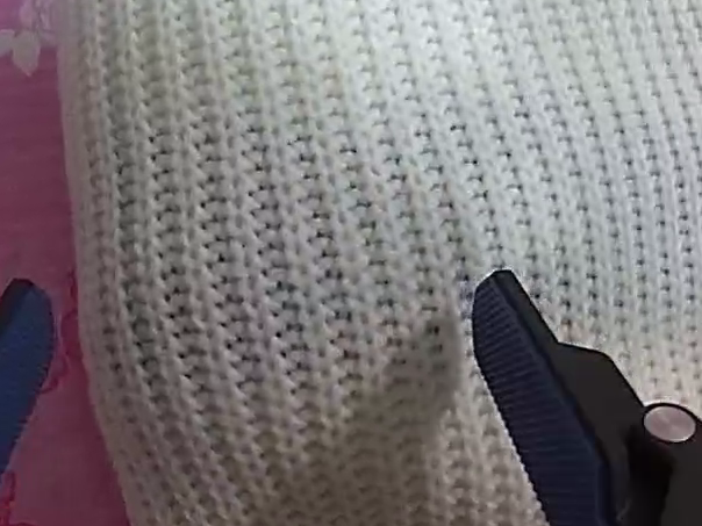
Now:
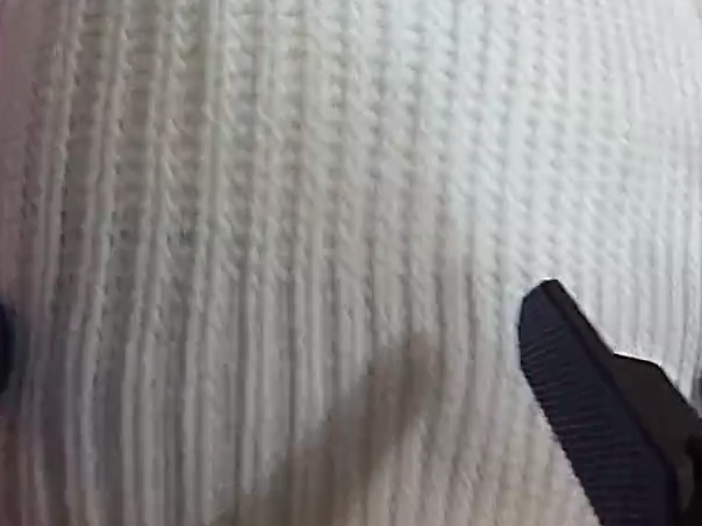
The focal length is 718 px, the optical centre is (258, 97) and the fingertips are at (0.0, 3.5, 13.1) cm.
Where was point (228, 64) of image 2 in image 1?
[215, 14]
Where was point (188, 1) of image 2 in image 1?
out of view
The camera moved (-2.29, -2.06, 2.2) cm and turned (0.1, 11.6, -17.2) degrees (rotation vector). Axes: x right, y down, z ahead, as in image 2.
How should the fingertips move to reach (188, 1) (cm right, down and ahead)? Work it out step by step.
Match in image 1: out of view, so can't triangulate
Depth ~ 13.1 cm
Right of the camera = (x - centre x) * depth / focal length = (188 - 258) * 13.1 / 718 = -1.3 cm
Down from the camera = (y - centre y) * depth / focal length = (1 - 97) * 13.1 / 718 = -1.8 cm
From the fingertips = (right, down, depth) - fingertips = (-1.3, -1.8, 13.1) - (0.0, 3.5, 13.1) = (-1.3, -5.3, 0.0) cm
Between the fingers? no
